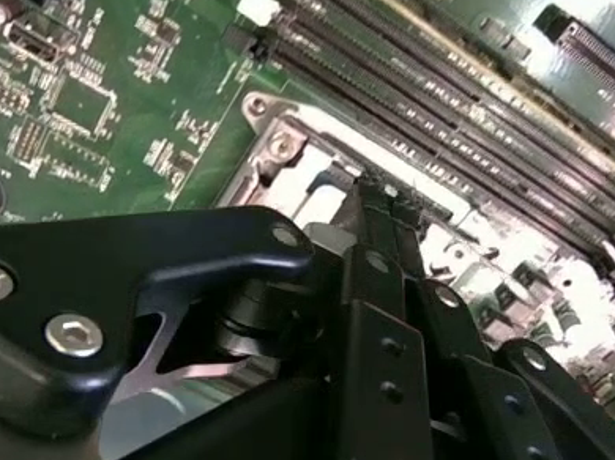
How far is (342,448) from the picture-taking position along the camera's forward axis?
6.8 cm

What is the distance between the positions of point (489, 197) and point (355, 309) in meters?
0.120

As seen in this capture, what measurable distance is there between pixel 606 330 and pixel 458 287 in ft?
0.203

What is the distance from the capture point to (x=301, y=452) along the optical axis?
7.4cm

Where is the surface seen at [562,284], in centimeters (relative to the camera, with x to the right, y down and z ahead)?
(9.2, 2.0, 22.1)

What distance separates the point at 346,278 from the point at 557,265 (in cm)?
13.5

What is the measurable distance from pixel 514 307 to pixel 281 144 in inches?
3.98

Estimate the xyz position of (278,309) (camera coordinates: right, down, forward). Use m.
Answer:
(-0.005, 0.014, 0.109)

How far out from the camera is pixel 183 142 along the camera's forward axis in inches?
7.88

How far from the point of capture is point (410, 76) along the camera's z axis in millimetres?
183

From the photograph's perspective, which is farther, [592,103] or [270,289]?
[592,103]

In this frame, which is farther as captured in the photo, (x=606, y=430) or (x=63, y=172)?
(x=63, y=172)

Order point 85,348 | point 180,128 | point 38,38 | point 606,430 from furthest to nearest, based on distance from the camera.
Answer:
1. point 180,128
2. point 38,38
3. point 606,430
4. point 85,348

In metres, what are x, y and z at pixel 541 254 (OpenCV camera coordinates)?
(0.082, 0.009, 0.215)

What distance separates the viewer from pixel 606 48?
6.67 inches

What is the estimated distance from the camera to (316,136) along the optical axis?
7.64 inches

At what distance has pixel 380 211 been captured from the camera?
0.477ft

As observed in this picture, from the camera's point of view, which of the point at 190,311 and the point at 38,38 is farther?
the point at 38,38

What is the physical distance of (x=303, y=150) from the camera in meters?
0.191

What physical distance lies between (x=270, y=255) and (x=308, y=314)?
0.013 m

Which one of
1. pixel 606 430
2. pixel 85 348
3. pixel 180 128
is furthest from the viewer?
pixel 180 128

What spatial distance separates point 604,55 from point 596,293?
0.091 meters

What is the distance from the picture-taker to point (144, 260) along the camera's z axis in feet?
0.298
